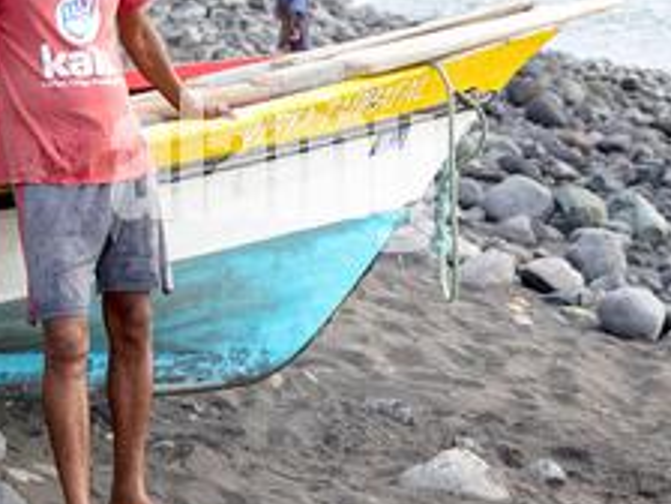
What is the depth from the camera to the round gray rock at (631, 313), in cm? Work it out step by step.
Edges: (595, 313), (667, 313)
Physical size parallel to the image plane ~ 26.9 cm
Size in pixels = 667 - 595 = 72 px
Focal length ~ 1400 px
Depth = focal length * physical size / size in pixels = 1400 * 26.9 / 72 = 523.1 cm
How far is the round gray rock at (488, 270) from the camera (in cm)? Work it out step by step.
Edges: (460, 268), (516, 268)
Physical size parallel to the image plane ~ 22.7 cm
Size in pixels = 516 - 460 = 56 px
Depth = focal length * physical size / size in pixels = 1400 * 22.7 / 56 = 567.5 cm
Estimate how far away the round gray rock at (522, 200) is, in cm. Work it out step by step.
Edges: (481, 201), (554, 200)
Physical size parallel to the image plane ~ 37.2 cm
Size in pixels = sqrt((554 - 481)**2 + (201 - 200)**2) = 73 px
Depth = focal length * physical size / size in pixels = 1400 * 37.2 / 73 = 713.4 cm
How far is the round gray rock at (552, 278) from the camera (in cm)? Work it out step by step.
Edges: (519, 270), (585, 280)
Physical size parallel to the image plane ~ 26.9 cm
Size in pixels = sqrt((585 - 519)**2 + (280 - 270)**2) = 67 px
Depth = focal length * physical size / size in pixels = 1400 * 26.9 / 67 = 562.1 cm
